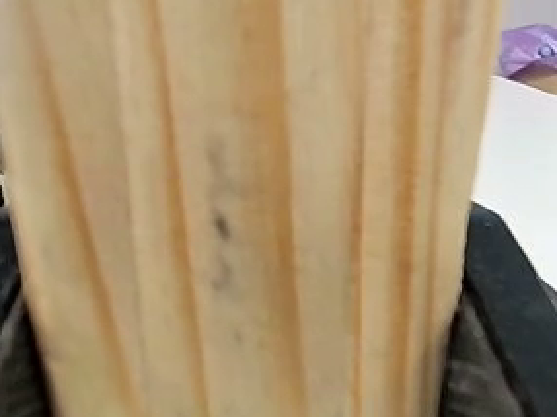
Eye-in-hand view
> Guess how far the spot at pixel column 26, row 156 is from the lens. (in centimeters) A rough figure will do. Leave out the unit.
6
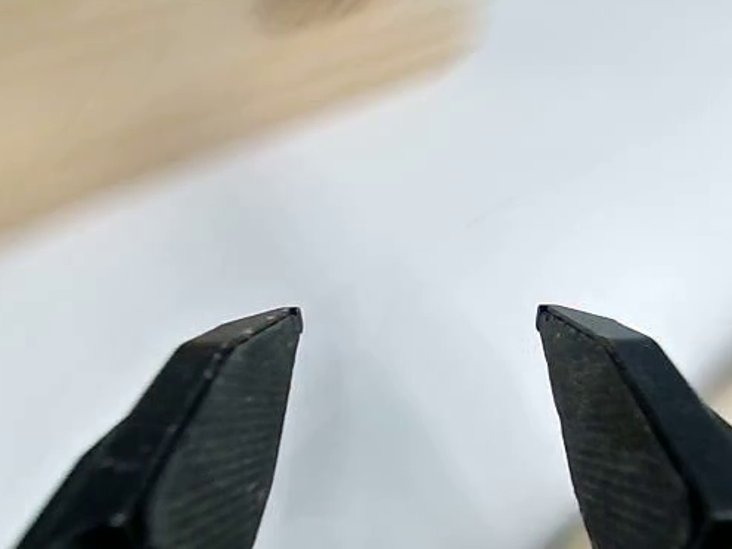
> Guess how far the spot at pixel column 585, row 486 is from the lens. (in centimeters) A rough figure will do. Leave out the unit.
7
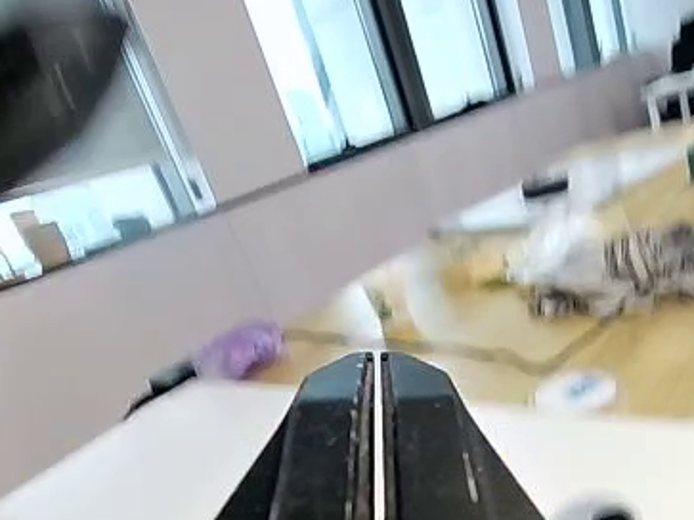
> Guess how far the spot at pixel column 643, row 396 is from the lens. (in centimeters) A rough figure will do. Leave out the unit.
49
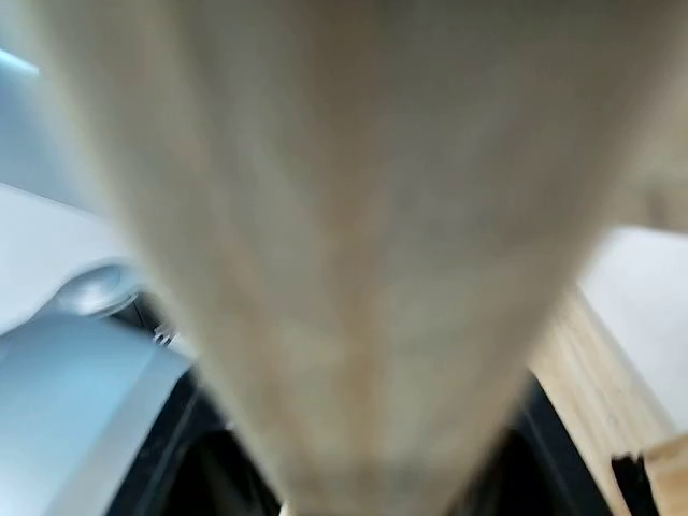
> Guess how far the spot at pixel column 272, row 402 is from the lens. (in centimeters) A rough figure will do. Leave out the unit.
6
